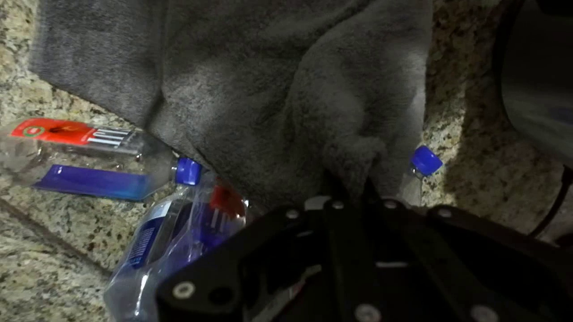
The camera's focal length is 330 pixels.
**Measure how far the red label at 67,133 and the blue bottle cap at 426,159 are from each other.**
roughly 35.8 centimeters

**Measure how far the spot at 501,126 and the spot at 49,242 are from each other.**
roughly 59.1 centimeters

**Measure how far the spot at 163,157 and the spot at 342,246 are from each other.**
roughly 29.5 centimeters

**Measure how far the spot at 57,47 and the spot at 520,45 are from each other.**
roughly 41.6 centimeters

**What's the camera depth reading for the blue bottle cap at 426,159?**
roughly 35.3 centimeters

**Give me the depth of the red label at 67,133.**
roughly 30.6 centimeters

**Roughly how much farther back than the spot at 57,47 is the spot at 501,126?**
roughly 7.8 centimeters

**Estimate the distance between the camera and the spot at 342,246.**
roughly 9.5 centimeters

